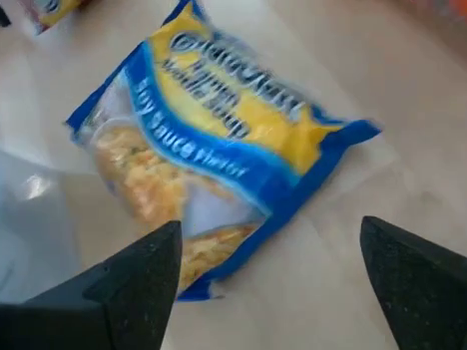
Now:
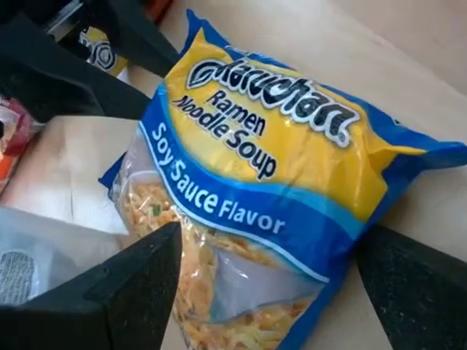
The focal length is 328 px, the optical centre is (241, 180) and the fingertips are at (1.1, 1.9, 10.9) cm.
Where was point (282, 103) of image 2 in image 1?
[252, 84]
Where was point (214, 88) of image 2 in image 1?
[194, 58]
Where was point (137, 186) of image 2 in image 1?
[113, 129]
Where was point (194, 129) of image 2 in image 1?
[176, 88]
